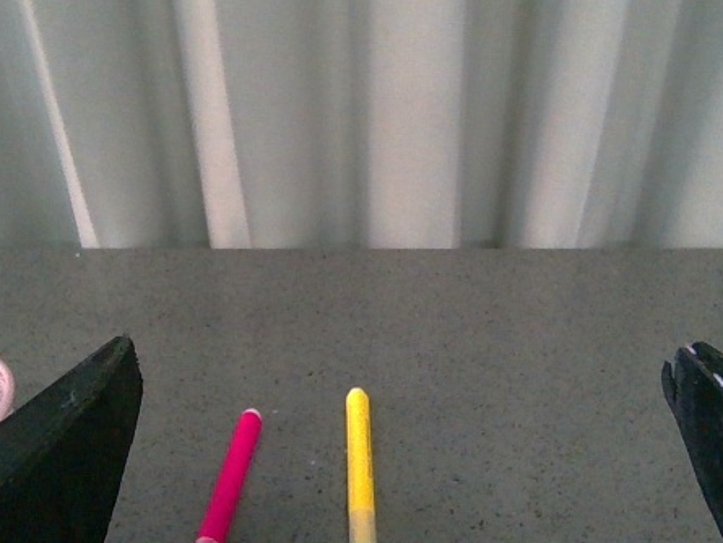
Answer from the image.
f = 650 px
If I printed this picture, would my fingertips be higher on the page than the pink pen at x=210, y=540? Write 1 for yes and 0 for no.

1

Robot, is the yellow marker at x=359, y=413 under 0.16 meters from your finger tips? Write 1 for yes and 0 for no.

0

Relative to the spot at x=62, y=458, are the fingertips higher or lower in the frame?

higher

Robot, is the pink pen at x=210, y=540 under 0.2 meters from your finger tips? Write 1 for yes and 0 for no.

0

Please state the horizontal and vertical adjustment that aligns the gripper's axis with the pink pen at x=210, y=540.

0.083 meters left; 0.269 meters down

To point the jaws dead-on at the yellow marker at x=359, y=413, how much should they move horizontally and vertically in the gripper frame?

0.002 meters right; 0.269 meters down

